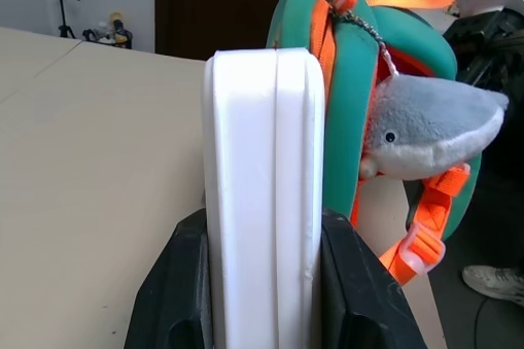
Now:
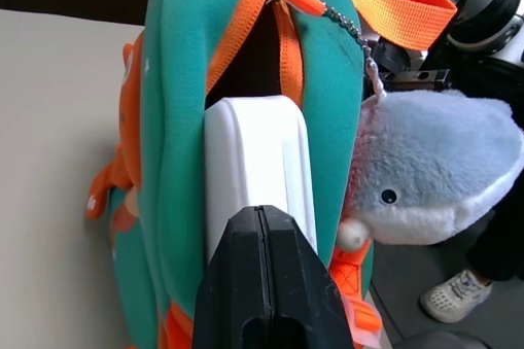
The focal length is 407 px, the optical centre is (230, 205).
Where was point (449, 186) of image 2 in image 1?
[428, 130]
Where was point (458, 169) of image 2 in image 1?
[437, 119]
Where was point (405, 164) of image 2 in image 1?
[401, 115]
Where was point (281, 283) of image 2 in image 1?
on the gripper
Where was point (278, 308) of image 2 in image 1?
on the gripper
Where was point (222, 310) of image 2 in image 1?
on the gripper
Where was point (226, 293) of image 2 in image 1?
on the gripper
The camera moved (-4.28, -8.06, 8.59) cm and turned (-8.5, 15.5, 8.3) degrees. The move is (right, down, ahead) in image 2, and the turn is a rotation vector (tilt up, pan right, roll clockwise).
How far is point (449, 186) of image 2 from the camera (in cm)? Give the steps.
Match in image 1: (428, 130)
Lens distortion: small
With the camera's turn undone = (428, 130) rotated by (8.5, -15.5, -8.3) degrees = (294, 55)
Disparity in x = 294 − 449 = -155 px
Pixels from centre = 294 − 230 = 64 px
Depth = (focal length × move right − pixels from centre × move ahead) ÷ disparity = (407 × (-4.28) − 64 × 8.59) ÷ (-155) = (-1741.96 − 549.76) ÷ (-155) = -2291.72 ÷ (-155) = 14.8 cm
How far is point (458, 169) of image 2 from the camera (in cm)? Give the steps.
Match in image 1: (437, 119)
Lens distortion: small
With the camera's turn undone = (437, 119) rotated by (8.5, -15.5, -8.3) degrees = (301, 44)
Disparity in x = 301 − 458 = -157 px
Pixels from centre = 301 − 230 = 71 px
Depth = (focal length × move right − pixels from centre × move ahead) ÷ disparity = (407 × (-4.28) − 71 × 8.59) ÷ (-157) = (-1741.96 − 609.89) ÷ (-157) = -2351.85 ÷ (-157) = 15.0 cm
